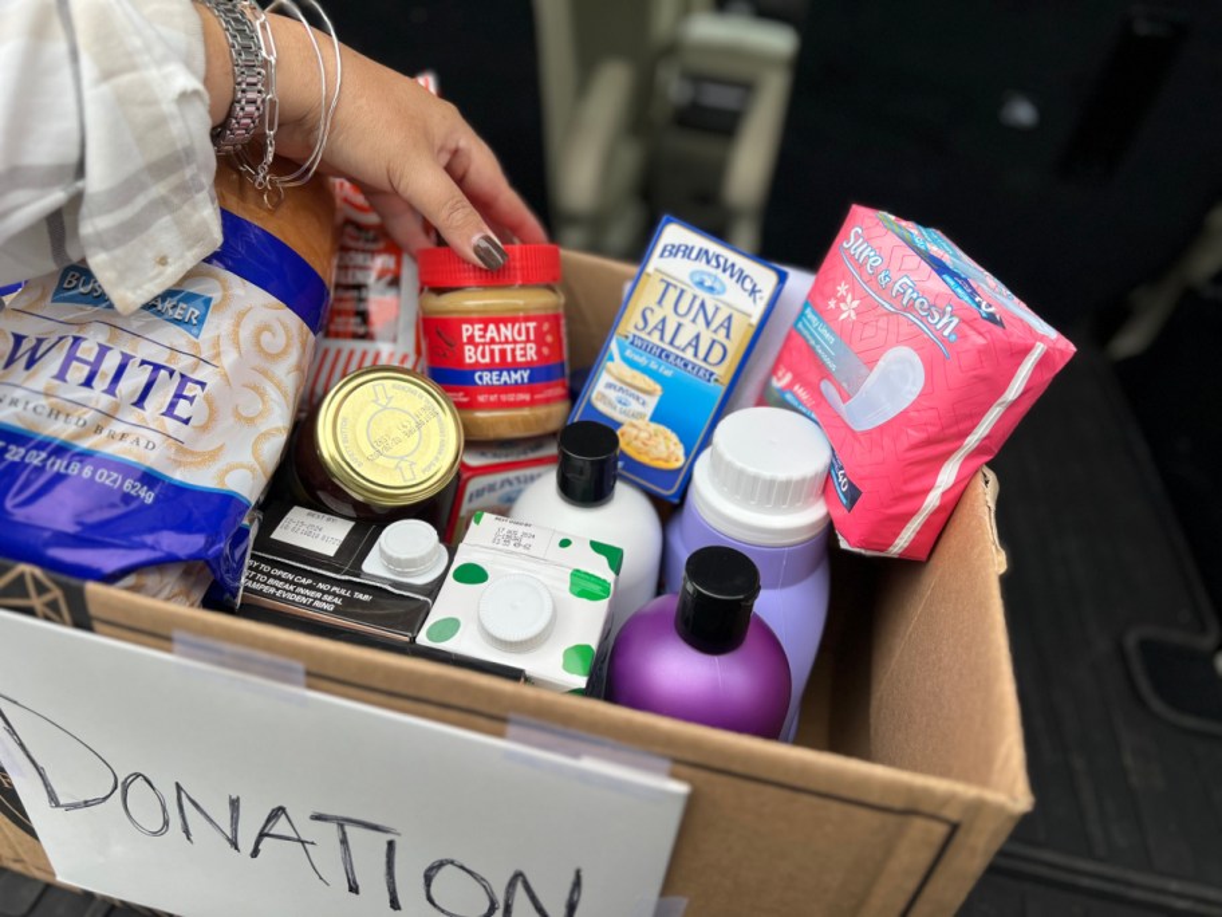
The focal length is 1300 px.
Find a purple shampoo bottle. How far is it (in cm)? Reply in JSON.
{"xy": [764, 526], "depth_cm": 62.2}
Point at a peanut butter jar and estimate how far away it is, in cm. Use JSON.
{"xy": [497, 339], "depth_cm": 65.9}
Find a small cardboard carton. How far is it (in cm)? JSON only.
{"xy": [525, 601], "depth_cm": 56.7}
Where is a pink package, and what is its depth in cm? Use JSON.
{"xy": [909, 376], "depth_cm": 59.3}
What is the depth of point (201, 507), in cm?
55.5
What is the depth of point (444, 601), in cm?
58.1
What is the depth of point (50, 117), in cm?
50.6
